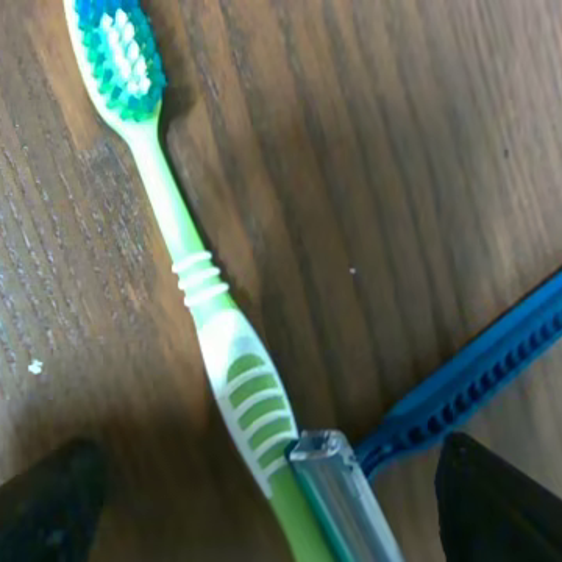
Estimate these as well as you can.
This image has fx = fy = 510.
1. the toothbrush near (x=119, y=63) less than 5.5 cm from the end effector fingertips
no
